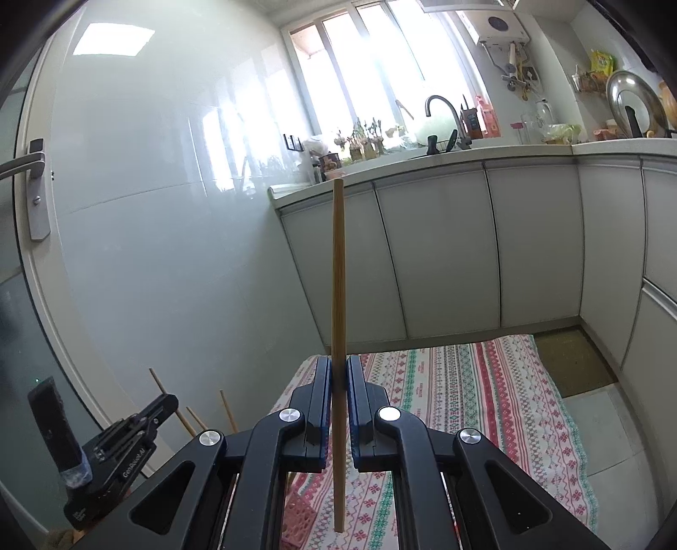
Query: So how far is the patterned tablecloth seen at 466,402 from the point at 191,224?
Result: Around 78.6 cm.
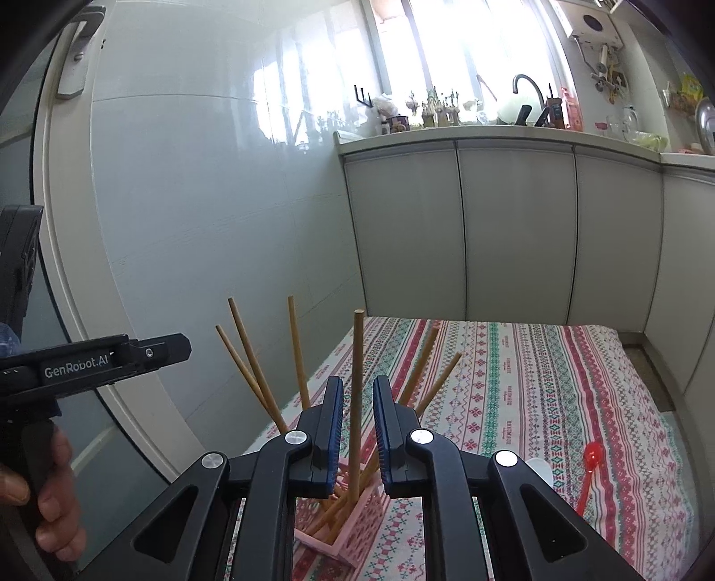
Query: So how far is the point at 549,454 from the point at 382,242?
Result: Around 87.0 cm.
